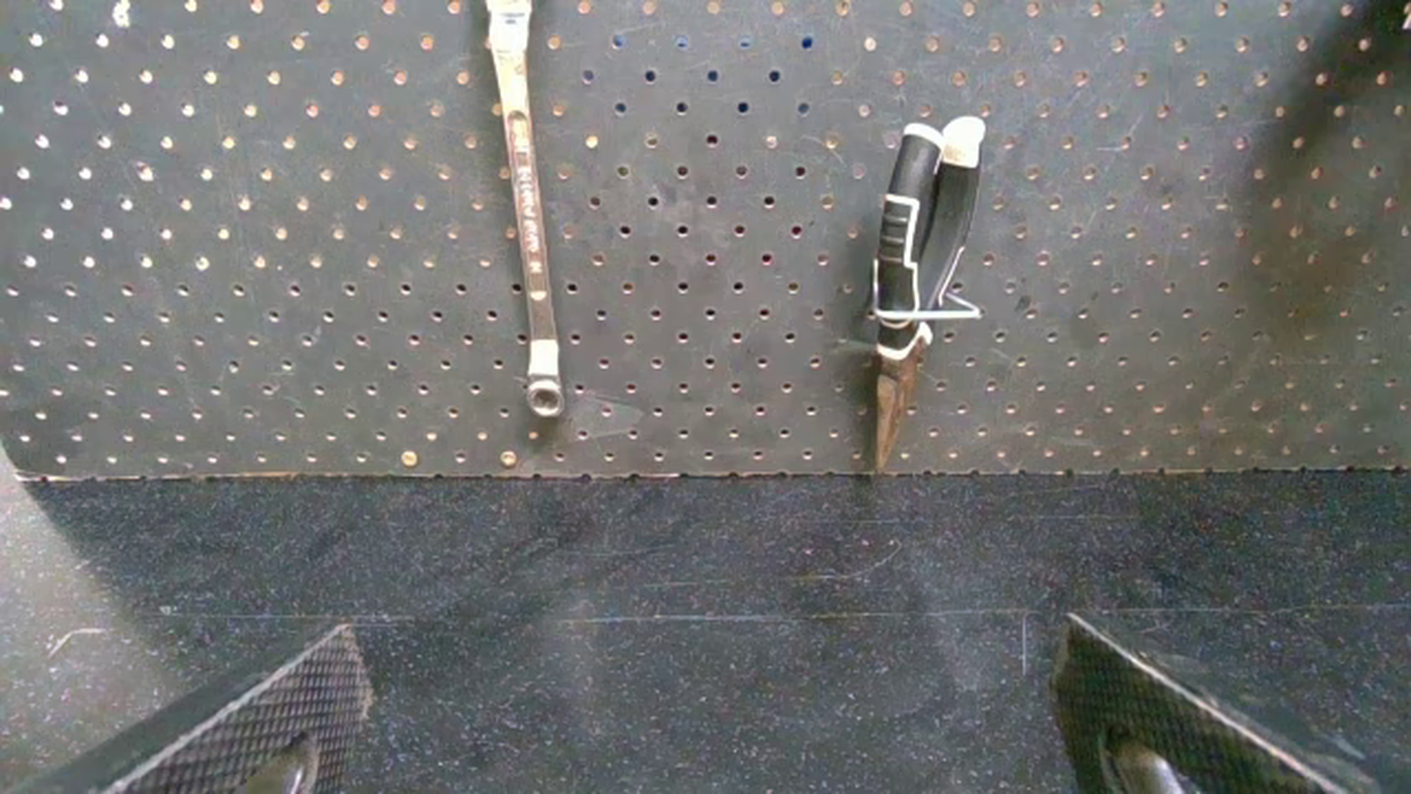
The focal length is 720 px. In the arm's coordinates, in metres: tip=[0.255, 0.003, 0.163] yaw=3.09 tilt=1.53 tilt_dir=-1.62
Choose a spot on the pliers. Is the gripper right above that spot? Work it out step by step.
Pliers: pixel (913, 263)
Spot straight below the gripper: below the image
Gap right in the image ≈ 0.079 m
Gap up in the image ≈ 0.228 m
Image right, in the arm's axes = (cos(yaw), sin(yaw)) = (cos(3.09), sin(3.09)) = (-0.999, 0.052)
Image up, in the arm's axes = (-sin(yaw), cos(yaw)) = (-0.052, -0.999)
Move = gap right × image right + gap up × image up = 0.079 × (-0.999, 0.052) + 0.228 × (-0.052, -0.999) = (-0.091, -0.224) m
Goal = tip + move = (0.255, 0.003) + (-0.091, -0.224) = (0.164, -0.221) m
Distance to move = √((-0.091)² + (-0.224)²) = 0.242 m
Lined up (within 0.02 m)? 0.242 ≥ 0.02, so no
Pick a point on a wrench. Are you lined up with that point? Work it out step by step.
Wrench: pixel (525, 210)
Spot straight below the gripper: below the image
Gap right in the image ≈ -0.087 m
Gap up in the image ≈ 0.238 m
Image right, in the arm's axes = (cos(yaw), sin(yaw)) = (cos(3.09), sin(3.09)) = (-0.999, 0.052)
Image up, in the arm's axes = (-sin(yaw), cos(yaw)) = (-0.052, -0.999)
Move = gap right × image right + gap up × image up = -0.087 × (-0.999, 0.052) + 0.238 × (-0.052, -0.999) = (0.075, -0.242) m
Goal = tip + move = (0.255, 0.003) + (0.075, -0.242) = (0.330, -0.239) m
Distance to move = √(0.075² + (-0.242)²) = 0.253 m
Lined up (within 0.02 m)? 0.253 ≥ 0.02, so no
